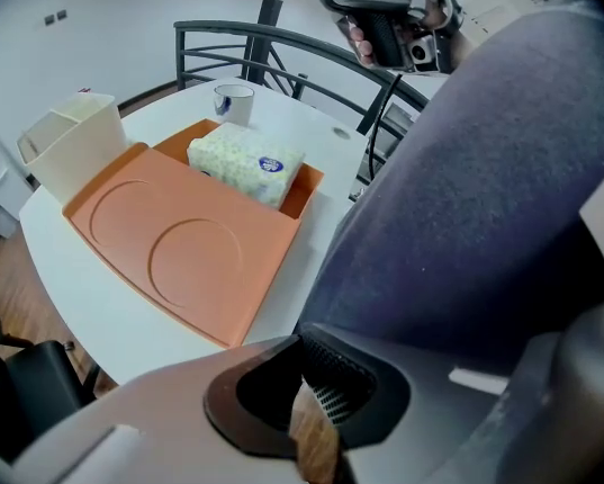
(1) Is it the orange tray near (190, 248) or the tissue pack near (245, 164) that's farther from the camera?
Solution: The tissue pack
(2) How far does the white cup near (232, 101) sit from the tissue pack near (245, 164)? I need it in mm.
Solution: 187 millimeters
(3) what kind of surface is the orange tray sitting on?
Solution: it's sitting on a white tabletop with a curved edge.
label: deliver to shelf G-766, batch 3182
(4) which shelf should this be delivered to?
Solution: shelf G-766
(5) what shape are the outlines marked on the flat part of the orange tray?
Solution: they're round, like circles.
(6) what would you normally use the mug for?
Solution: drinking from
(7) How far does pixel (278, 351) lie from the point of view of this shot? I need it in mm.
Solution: 85 millimeters
